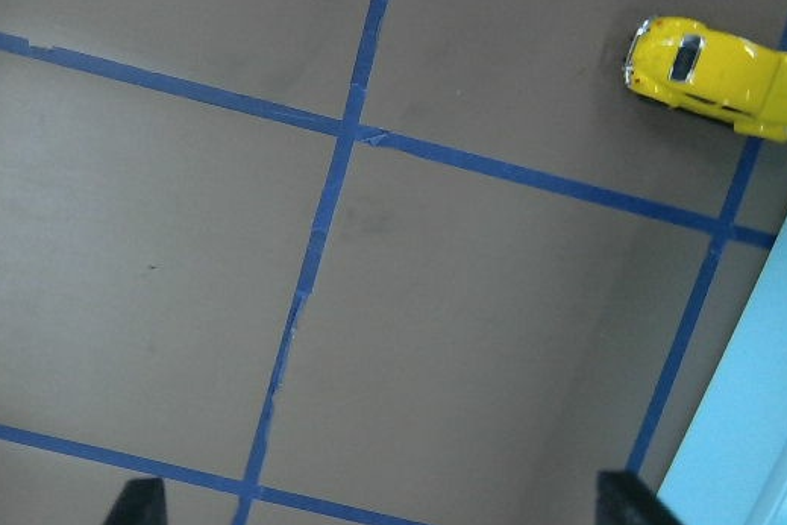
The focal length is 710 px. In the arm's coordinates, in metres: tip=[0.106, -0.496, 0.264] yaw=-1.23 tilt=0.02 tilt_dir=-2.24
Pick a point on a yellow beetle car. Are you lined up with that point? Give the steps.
Yellow beetle car: pixel (683, 64)
Where the gripper would land: (339, 271)
Offset right in the image ≈ 0.185 m
Offset up in the image ≈ 0.115 m
Image right, in the arm's axes = (cos(yaw), sin(yaw)) = (cos(-1.23), sin(-1.23)) = (0.334, -0.942)
Image up, in the arm's axes = (-sin(yaw), cos(yaw)) = (0.942, 0.334)
Move = offset right × image right + offset up × image up = 0.185 × (0.334, -0.942) + 0.115 × (0.942, 0.334) = (0.170, -0.136) m
New position = tip + move = (0.106, -0.496) + (0.170, -0.136) = (0.276, -0.632) m
Length of the move = √(0.170² + (-0.136)²) = 0.218 m
Lined up (within 0.02 m)? 0.218 ≥ 0.02, so no
